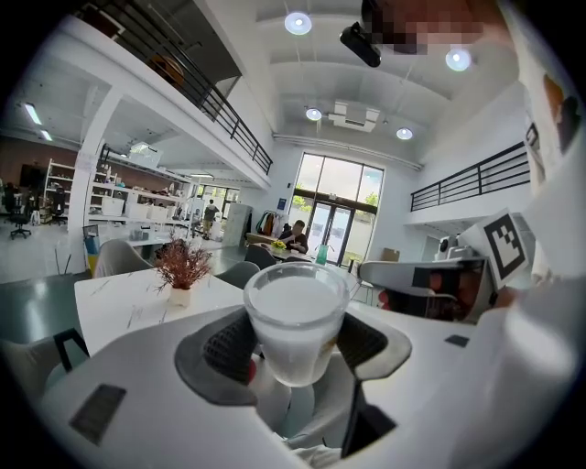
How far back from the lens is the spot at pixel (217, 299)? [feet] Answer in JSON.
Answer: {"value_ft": 1.8}
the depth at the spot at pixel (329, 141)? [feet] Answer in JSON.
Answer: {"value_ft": 14.6}
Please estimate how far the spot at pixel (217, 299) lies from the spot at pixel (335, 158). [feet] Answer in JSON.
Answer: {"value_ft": 19.4}
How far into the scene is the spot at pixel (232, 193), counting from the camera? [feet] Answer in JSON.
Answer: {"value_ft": 19.2}
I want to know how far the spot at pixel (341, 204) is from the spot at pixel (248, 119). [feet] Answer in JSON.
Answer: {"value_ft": 14.1}
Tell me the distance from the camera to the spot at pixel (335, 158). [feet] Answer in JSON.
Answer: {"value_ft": 16.4}
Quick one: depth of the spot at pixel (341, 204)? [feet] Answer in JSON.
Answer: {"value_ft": 16.5}
